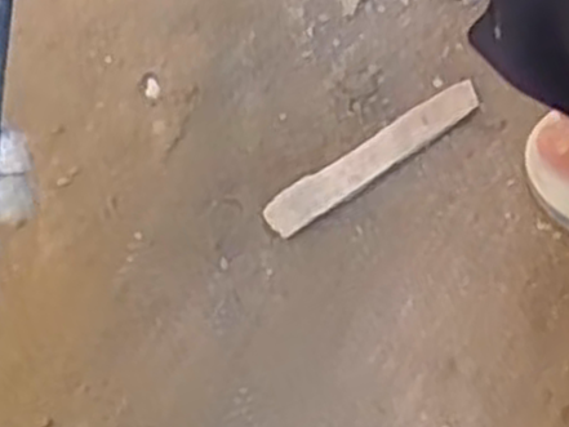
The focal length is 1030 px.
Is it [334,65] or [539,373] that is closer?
[539,373]

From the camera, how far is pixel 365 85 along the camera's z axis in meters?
0.61

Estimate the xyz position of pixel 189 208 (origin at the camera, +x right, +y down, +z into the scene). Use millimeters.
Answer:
(-55, -3, 606)

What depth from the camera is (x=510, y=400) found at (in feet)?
1.84

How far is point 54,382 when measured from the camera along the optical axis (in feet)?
1.91

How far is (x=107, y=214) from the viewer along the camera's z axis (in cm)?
61.1

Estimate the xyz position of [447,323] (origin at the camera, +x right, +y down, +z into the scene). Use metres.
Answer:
(0.091, 0.061, 0.576)

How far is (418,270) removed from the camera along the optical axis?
583mm

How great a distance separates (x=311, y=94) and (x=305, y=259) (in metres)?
0.10

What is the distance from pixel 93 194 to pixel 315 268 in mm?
140

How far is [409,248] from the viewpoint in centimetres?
58.6

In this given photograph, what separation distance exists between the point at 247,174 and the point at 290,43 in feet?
0.29

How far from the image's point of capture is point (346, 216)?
0.59 m

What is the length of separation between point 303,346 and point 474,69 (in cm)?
19.3

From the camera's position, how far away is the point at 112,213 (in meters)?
0.61

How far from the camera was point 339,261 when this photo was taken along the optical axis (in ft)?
1.93

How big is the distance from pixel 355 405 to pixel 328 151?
14.6 cm

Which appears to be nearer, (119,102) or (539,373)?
(539,373)

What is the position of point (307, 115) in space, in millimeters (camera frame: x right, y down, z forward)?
(14, -58, 614)

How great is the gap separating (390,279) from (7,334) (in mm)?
215
